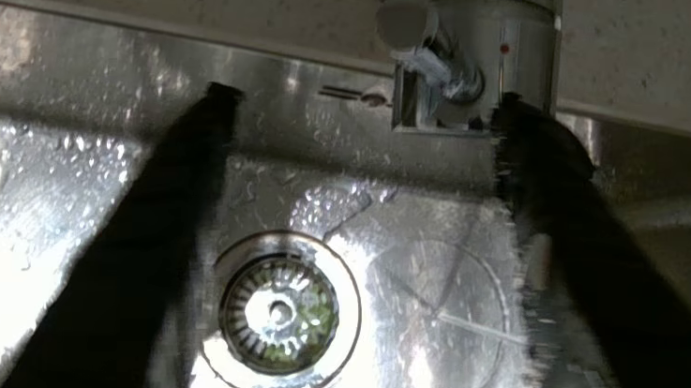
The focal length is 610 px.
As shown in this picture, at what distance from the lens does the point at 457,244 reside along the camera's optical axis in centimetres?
46.4

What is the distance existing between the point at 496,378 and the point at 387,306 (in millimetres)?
99

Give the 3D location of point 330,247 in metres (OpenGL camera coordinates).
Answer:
(-0.011, -0.038, -0.442)

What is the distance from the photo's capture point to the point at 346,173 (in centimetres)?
43.9

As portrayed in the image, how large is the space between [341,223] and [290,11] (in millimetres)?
235

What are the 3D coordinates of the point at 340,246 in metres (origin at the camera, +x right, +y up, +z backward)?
(-0.004, -0.037, -0.444)

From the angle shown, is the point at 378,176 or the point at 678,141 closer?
the point at 678,141

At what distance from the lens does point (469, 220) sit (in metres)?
0.464

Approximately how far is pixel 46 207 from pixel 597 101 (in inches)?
13.18

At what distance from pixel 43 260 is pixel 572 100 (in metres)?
0.334

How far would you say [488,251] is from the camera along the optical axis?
0.469 metres

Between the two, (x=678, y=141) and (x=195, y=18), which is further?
(x=678, y=141)

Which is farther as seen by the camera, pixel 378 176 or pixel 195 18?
pixel 378 176

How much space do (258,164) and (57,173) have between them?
0.444ft

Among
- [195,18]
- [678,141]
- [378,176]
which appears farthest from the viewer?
[378,176]

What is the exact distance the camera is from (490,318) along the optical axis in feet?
1.539

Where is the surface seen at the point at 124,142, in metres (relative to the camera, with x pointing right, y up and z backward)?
(-0.148, 0.034, -0.400)

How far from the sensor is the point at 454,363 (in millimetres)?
463

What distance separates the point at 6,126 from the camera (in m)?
0.383

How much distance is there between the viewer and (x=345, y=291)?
44.4 centimetres

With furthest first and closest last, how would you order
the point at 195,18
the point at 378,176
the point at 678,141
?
the point at 378,176
the point at 678,141
the point at 195,18

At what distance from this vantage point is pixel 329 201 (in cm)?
44.2

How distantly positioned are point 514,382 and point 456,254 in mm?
106
